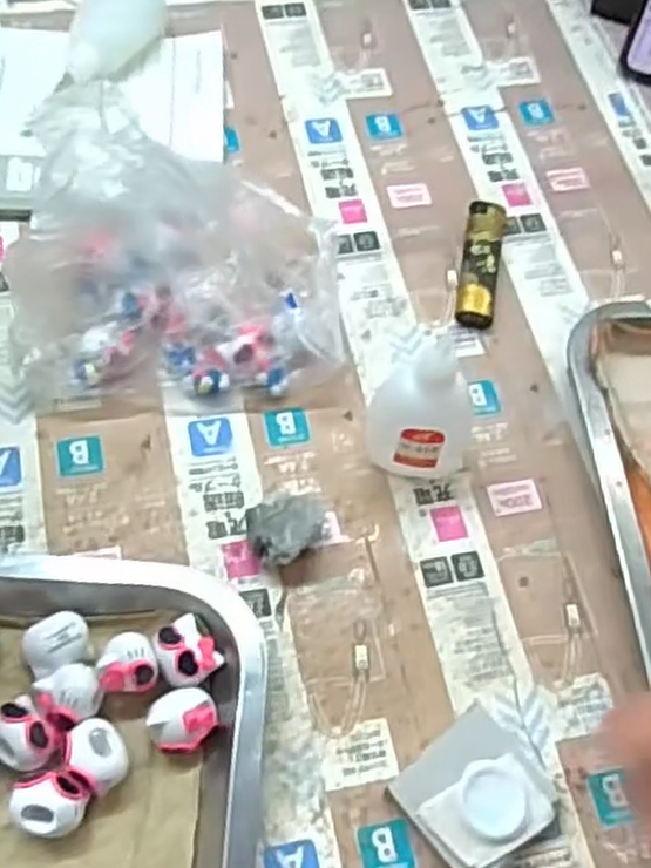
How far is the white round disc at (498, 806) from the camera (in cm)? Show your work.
Endpoints: (494, 759), (494, 843)
Actual span ≈ 3.2 cm
Span in pixels = 843 - 759 = 84 px
Focal length ≈ 910 px
Depth = focal length × actual span / span in pixels = 910 × 3.2 / 84 = 34.7 cm
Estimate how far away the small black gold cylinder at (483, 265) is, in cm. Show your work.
Endpoints: (489, 201), (471, 330)
Actual span ≈ 6.9 cm
Span in pixels = √((489 - 471)² + (330 - 201)²) = 130 px
Depth = focal length × actual span / span in pixels = 910 × 6.9 / 130 = 48.3 cm
